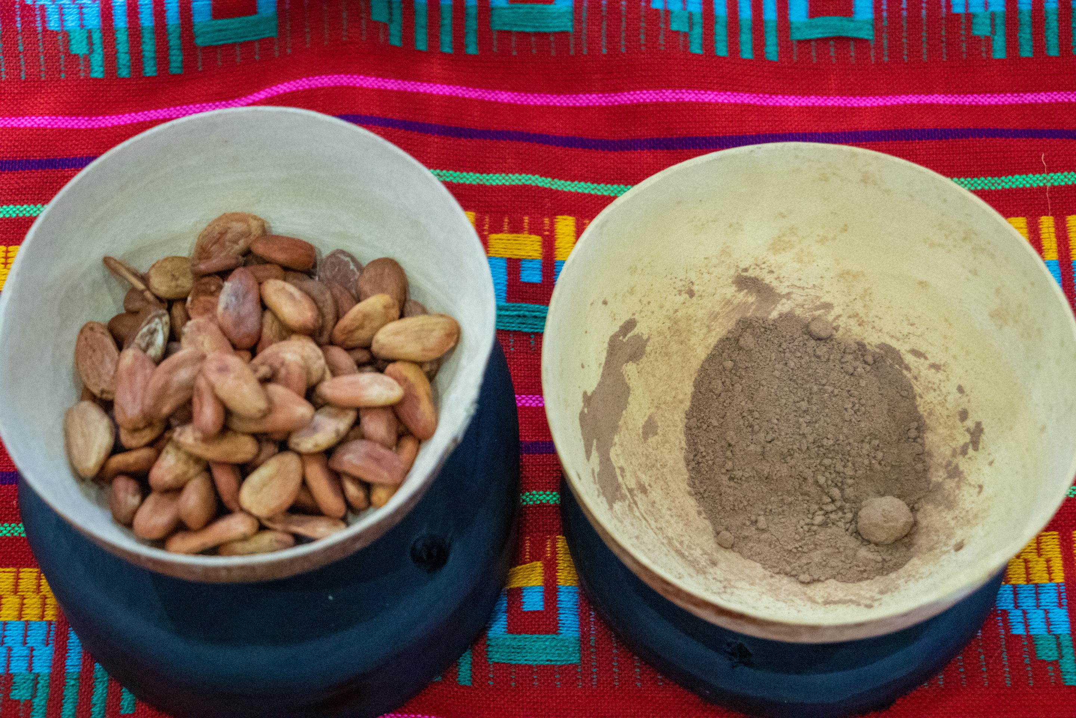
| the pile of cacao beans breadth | 10cm |
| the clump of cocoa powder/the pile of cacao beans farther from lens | the clump of cocoa powder |
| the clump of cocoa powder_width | 7cm |
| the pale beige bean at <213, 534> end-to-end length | 2cm |
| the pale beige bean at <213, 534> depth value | 34cm |
